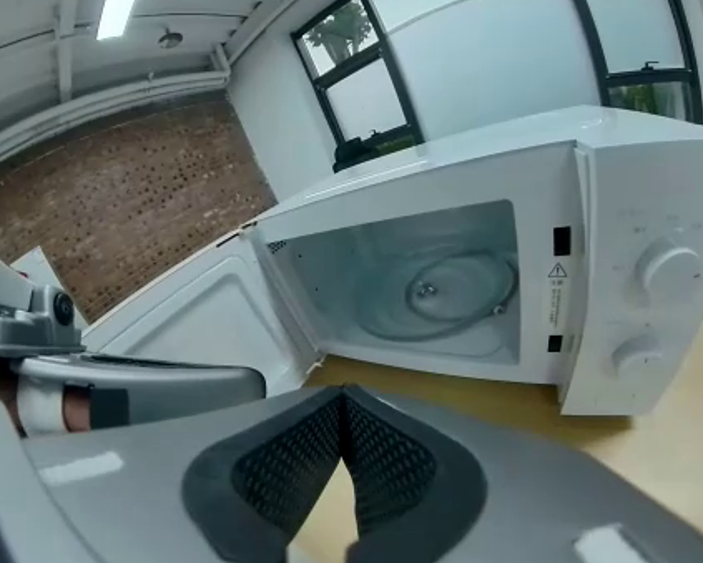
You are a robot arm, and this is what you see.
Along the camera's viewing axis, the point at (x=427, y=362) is 28.5cm out.
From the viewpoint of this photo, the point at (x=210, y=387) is 10.5cm away.
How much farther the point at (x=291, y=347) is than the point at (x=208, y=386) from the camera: 24.8cm.
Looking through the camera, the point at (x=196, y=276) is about 25.6cm away.
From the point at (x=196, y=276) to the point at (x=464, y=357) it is 31.1cm.
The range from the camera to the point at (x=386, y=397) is 9.6cm.
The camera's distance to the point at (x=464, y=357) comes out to 25.9cm.
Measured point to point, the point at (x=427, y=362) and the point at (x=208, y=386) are 24.4cm apart.
